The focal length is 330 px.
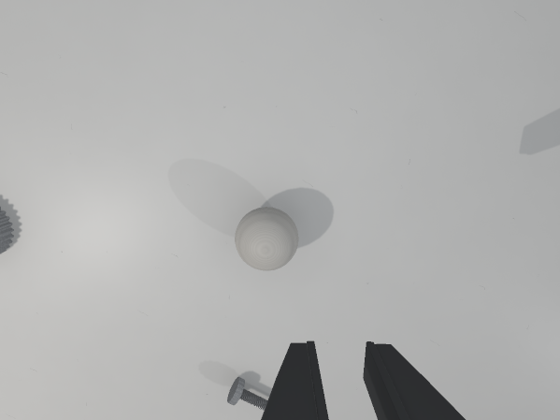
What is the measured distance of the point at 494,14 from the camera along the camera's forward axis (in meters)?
0.20

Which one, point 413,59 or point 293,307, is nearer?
point 413,59

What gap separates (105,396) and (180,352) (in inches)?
3.11

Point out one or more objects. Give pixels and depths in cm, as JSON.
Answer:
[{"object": "bolt", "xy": [245, 395], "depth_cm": 25.1}, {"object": "ball", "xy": [266, 238], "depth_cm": 19.0}]

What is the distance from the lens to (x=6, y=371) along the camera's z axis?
261 mm

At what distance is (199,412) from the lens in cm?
27.0

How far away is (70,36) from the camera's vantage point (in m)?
0.20

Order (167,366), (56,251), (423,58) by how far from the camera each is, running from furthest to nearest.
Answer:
(167,366) → (56,251) → (423,58)

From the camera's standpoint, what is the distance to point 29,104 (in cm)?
21.0

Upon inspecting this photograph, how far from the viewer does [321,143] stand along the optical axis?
216 mm

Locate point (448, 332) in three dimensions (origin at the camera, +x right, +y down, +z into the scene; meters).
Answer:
(0.127, 0.093, 0.250)

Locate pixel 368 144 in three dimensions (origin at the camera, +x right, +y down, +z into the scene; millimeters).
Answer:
(58, -43, 216)

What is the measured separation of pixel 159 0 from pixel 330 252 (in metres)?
0.19

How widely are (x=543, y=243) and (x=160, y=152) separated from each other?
272 millimetres

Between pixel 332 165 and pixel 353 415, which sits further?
pixel 353 415

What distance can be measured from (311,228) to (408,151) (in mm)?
82

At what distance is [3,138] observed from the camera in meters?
0.21

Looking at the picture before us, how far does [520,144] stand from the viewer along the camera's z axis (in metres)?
0.22
